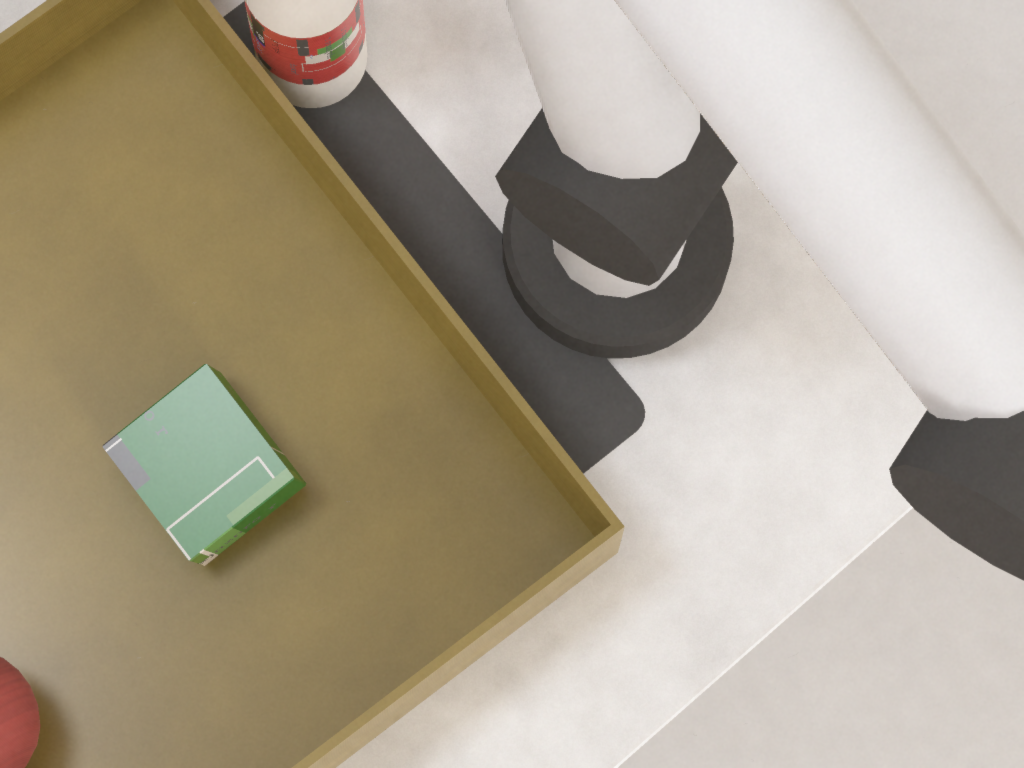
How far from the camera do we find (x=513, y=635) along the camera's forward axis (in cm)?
169.8

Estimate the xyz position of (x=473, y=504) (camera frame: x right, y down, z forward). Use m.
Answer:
(-0.020, 0.063, 1.710)

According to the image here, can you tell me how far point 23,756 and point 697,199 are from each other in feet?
1.436

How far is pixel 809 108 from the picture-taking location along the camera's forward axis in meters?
1.207

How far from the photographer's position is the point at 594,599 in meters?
1.703

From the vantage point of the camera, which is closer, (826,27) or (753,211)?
(826,27)

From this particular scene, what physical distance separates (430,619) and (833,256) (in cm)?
51.1

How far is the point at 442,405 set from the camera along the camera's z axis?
5.650 feet

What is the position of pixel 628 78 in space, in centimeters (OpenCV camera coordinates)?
(5.0, -13.2, 140.9)

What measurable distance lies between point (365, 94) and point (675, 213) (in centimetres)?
29.4

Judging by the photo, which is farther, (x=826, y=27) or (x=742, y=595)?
(x=742, y=595)

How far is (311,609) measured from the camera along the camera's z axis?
66.80 inches

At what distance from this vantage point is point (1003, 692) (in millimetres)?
2373

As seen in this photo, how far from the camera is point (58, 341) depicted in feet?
5.665

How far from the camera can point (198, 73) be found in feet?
5.778

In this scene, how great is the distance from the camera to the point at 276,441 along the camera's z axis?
171.6 centimetres

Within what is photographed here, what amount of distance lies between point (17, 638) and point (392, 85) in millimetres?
357

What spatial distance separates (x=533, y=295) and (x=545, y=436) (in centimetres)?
9.2

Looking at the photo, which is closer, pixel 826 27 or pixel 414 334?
pixel 826 27

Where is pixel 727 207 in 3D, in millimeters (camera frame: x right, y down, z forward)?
(113, -93, 1716)

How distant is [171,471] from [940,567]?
2.869 ft
